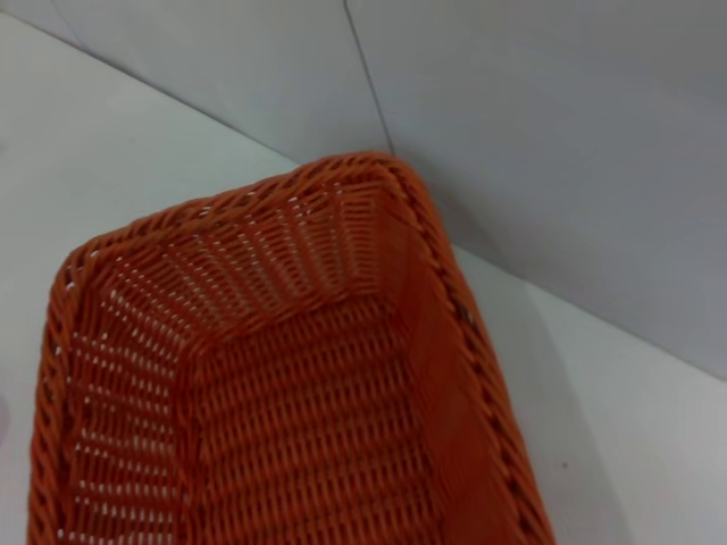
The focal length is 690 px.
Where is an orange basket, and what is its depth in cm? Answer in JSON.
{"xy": [268, 363], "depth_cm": 40.1}
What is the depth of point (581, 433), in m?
0.345
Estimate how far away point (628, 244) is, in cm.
30.5
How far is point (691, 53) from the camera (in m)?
0.206
